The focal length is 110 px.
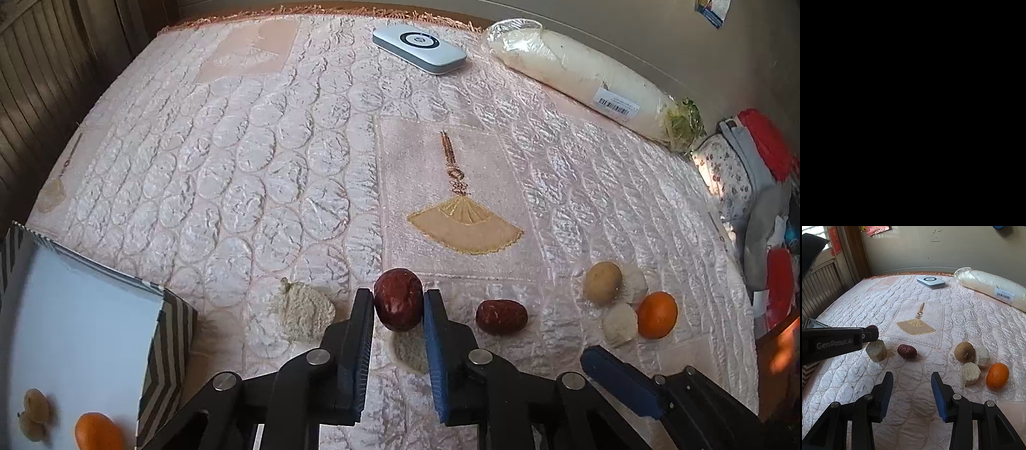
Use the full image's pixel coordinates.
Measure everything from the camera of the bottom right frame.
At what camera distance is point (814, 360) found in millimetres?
46

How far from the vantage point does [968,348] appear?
135mm

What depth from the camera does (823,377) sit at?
15.1 centimetres

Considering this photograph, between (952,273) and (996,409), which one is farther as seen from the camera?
(952,273)

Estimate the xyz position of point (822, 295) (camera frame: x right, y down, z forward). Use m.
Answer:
(-0.478, -0.239, 0.430)

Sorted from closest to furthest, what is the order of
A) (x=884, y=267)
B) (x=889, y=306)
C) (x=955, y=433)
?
(x=955, y=433) < (x=889, y=306) < (x=884, y=267)

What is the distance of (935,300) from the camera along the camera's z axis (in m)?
0.27

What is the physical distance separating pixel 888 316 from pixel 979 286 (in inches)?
10.08

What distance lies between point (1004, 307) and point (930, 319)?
214mm

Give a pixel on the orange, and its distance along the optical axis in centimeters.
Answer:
(997,376), 9.8 centimeters

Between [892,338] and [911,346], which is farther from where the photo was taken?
[892,338]

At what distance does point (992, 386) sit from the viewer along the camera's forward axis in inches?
3.98

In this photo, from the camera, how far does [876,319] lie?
0.800 ft

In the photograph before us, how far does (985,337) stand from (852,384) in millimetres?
229

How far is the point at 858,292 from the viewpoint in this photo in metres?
0.41

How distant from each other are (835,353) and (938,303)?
0.24 meters

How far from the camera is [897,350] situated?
16.5 cm

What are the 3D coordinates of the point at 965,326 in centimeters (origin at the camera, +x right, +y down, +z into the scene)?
(9.5, -2.3, 19.6)
